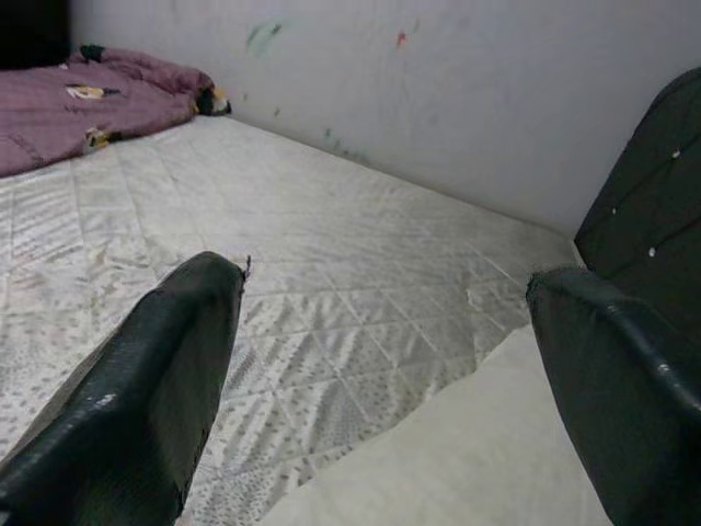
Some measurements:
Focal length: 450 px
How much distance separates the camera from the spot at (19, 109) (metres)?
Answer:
1.042 metres
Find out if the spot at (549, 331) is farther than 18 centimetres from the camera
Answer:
no
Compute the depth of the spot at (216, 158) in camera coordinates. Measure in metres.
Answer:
1.173 metres
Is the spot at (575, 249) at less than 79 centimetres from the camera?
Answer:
no
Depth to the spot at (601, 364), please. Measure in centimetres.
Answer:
7.5 centimetres
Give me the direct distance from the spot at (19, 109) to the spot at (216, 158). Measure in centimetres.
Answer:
44.8 centimetres
